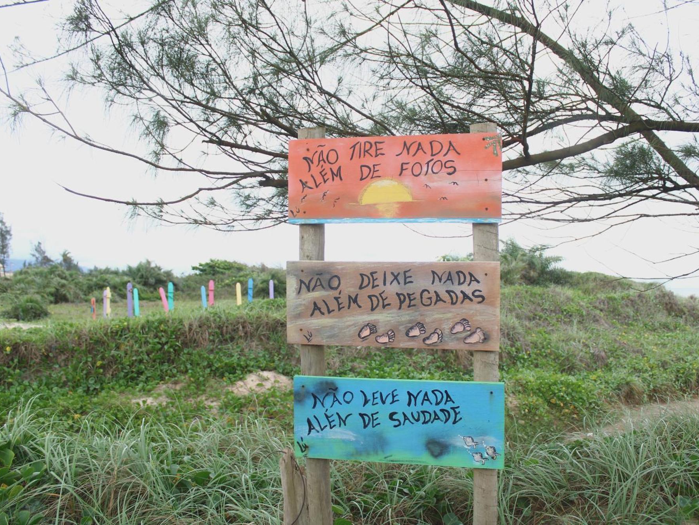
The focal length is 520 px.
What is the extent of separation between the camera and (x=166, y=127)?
3.57 m

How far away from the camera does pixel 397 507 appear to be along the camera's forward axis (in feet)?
8.03

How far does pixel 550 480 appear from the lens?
101 inches

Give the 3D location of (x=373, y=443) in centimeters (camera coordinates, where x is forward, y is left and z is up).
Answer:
(233, -11, -81)

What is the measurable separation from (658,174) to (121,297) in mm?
11638

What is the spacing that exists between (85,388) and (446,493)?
4.12 metres

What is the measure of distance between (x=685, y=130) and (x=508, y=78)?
1324 mm

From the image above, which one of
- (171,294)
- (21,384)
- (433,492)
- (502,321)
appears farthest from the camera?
(171,294)

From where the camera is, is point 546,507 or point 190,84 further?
point 190,84

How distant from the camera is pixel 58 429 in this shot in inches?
126

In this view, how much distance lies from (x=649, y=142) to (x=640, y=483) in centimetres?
211

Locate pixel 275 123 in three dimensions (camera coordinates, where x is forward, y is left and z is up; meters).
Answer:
(3.35, 0.47, 0.88)

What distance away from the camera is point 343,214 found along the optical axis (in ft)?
7.87

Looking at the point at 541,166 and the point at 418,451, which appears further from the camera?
the point at 541,166

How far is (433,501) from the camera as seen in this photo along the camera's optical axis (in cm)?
254

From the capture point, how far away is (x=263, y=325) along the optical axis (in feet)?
20.7

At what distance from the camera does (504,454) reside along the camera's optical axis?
239cm

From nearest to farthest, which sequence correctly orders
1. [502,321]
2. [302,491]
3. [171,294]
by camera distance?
[302,491], [502,321], [171,294]

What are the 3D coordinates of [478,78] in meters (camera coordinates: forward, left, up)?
(3.11, -0.77, 1.10)

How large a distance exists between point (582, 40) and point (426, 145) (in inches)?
51.7

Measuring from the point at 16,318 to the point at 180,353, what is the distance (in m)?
5.13

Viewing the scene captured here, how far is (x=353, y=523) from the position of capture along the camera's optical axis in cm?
246

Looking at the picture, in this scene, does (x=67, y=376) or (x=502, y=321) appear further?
(x=502, y=321)
